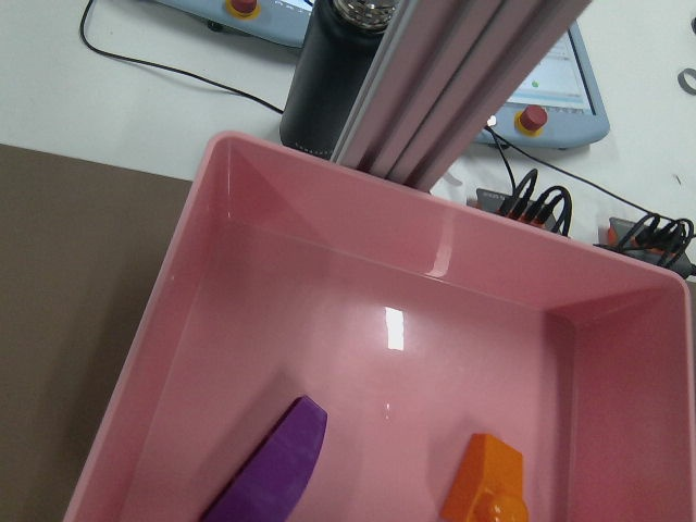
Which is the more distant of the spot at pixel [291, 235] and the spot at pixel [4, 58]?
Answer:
The spot at pixel [4, 58]
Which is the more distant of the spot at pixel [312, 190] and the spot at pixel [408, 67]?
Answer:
The spot at pixel [312, 190]
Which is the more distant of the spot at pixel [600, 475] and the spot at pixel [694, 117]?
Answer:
The spot at pixel [694, 117]
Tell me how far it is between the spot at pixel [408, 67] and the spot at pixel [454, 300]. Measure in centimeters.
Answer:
21.8 cm
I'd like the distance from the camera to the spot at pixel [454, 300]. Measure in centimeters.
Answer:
40.2 cm
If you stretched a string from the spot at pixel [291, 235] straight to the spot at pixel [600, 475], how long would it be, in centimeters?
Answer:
28.0 cm
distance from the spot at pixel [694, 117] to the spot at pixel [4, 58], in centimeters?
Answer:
88.8 cm
